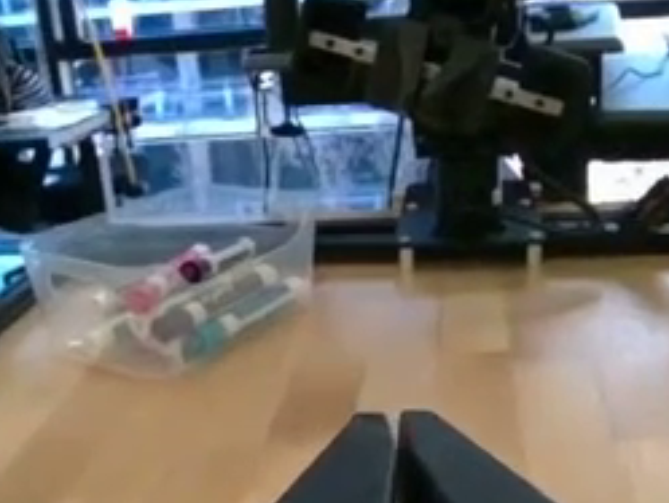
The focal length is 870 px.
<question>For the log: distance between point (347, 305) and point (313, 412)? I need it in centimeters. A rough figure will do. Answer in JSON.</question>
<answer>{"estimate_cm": 18}</answer>
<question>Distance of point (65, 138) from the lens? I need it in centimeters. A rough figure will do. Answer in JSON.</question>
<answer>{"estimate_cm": 211}</answer>
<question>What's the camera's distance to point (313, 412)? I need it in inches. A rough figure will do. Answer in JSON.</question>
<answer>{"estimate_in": 20}</answer>
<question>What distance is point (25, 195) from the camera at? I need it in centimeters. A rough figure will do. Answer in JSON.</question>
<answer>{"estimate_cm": 283}</answer>
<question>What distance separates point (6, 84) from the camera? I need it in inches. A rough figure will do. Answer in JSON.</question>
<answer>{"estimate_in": 88}</answer>
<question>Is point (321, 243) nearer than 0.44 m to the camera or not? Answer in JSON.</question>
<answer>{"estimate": false}</answer>
